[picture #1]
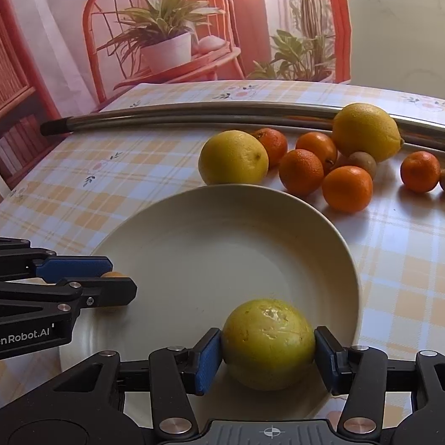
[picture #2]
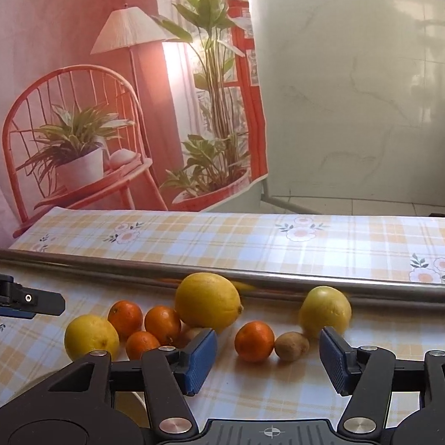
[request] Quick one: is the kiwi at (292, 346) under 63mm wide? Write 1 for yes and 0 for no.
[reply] 1
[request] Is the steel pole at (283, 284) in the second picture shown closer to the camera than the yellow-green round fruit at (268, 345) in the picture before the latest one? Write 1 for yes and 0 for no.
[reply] 0
